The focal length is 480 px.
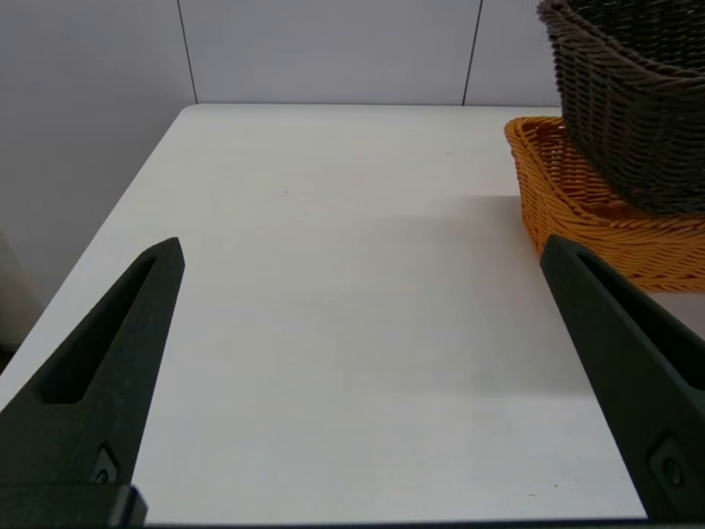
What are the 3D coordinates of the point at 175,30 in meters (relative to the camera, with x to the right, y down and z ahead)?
(-0.246, -0.324, 0.652)

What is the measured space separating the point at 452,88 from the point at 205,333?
0.538 m

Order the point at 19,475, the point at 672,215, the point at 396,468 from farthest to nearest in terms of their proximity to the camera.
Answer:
the point at 672,215 → the point at 396,468 → the point at 19,475

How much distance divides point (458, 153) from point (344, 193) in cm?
17.7

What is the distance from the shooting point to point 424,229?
1.590 ft

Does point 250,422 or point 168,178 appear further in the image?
point 168,178

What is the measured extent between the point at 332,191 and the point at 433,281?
0.172 metres

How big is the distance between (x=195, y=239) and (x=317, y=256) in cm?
12.1

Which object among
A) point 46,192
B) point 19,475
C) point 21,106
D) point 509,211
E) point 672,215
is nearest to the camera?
point 19,475

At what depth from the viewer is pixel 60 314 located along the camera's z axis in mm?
373

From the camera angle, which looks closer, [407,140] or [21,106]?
[407,140]

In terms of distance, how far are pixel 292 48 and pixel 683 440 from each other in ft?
2.283

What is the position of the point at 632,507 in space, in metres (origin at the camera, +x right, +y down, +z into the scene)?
(0.161, 0.140, 0.277)

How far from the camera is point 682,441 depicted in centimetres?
7.5

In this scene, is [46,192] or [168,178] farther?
[46,192]

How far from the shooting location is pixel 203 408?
31.5 centimetres

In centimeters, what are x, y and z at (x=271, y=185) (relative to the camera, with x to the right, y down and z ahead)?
(-9.2, -8.9, 53.6)

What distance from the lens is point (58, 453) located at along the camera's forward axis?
0.209 feet

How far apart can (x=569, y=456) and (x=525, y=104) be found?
1.901 feet

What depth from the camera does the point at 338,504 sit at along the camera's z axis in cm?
27.0

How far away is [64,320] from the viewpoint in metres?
0.368

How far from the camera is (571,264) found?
110 mm

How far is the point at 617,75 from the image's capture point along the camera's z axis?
1.045 feet
